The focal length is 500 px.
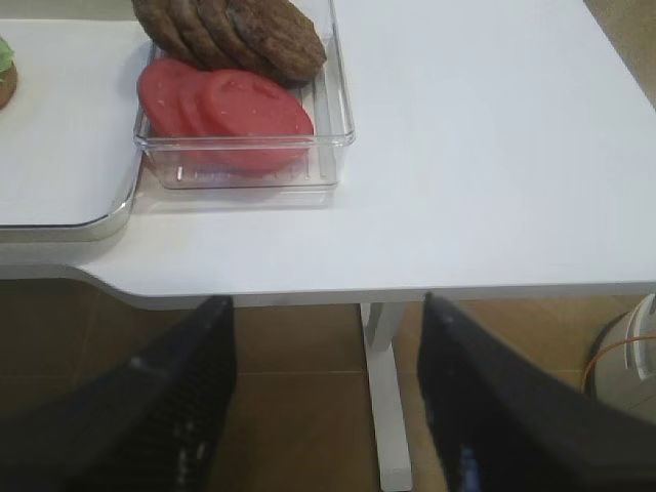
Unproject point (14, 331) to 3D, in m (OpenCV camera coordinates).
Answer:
(-0.688, 0.220, 1.099)

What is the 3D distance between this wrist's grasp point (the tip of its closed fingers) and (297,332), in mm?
1042

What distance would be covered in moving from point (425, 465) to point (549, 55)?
812 millimetres

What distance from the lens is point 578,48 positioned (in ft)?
1.546

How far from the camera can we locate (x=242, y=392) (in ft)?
3.453

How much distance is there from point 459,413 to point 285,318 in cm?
108.8

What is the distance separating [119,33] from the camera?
43.3 centimetres

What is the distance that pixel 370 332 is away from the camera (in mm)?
1104

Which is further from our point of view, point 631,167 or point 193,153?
point 631,167

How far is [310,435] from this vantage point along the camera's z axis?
1007 mm

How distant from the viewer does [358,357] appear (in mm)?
1109

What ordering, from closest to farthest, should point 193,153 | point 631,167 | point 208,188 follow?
point 193,153 → point 208,188 → point 631,167

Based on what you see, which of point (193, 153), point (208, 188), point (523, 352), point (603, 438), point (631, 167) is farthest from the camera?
point (523, 352)

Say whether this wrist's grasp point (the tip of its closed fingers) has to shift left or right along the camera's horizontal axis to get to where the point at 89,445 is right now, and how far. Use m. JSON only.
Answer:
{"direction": "left", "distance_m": 0.027}

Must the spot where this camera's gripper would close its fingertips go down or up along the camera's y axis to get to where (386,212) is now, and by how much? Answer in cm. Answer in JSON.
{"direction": "up", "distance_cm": 4.5}

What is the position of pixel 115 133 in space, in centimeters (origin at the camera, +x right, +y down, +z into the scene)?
(-15.5, -6.9, 36.1)

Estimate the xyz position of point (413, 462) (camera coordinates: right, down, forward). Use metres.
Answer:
(0.162, 0.456, 0.988)

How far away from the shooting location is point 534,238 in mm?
335

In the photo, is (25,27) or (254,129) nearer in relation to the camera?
(254,129)

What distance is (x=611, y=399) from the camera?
3.379ft

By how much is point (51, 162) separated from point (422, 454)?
89.9 cm

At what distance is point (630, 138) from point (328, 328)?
33.12 inches

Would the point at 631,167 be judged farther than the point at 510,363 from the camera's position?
Yes

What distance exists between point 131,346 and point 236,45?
0.904 metres

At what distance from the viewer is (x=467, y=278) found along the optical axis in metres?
0.313

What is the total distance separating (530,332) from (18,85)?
1.116m

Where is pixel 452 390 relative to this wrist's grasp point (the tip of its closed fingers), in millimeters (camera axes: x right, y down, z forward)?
(24, -2, -22)
